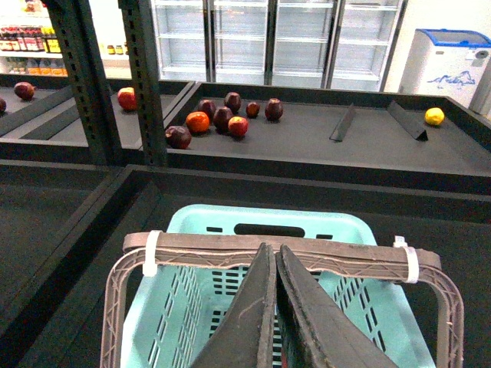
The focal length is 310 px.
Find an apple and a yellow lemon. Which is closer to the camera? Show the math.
Apple: at (238, 124), depth ~ 113.6 cm
Yellow lemon: at (433, 116), depth ~ 126.0 cm
Depths: 113.6 < 126.0
Closer: apple
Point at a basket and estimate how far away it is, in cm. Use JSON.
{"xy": [179, 306], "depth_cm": 41.1}
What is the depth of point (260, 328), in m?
0.063
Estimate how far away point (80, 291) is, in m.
0.551
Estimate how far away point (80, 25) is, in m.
0.666
